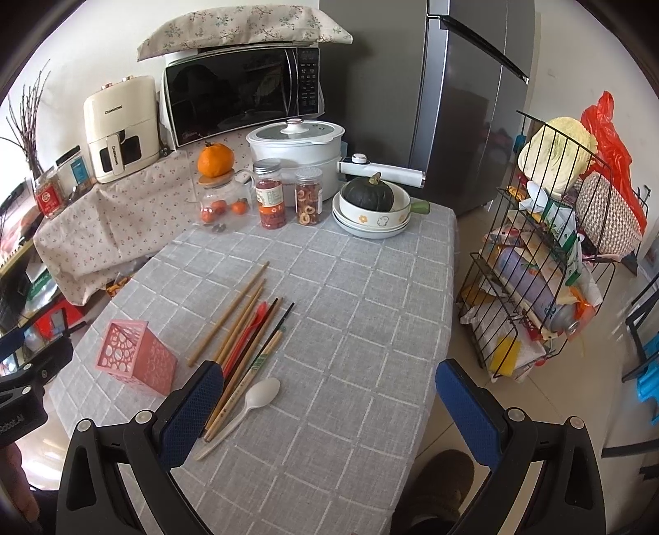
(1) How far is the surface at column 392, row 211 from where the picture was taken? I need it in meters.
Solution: 0.457 meters
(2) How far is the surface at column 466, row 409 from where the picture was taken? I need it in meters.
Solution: 0.077 meters
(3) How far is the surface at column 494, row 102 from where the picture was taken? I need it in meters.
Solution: 0.615 meters
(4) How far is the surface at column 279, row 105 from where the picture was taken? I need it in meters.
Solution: 0.598 meters
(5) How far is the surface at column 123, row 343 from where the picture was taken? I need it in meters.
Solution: 0.269 meters
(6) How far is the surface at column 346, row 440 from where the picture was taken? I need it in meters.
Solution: 0.270 meters
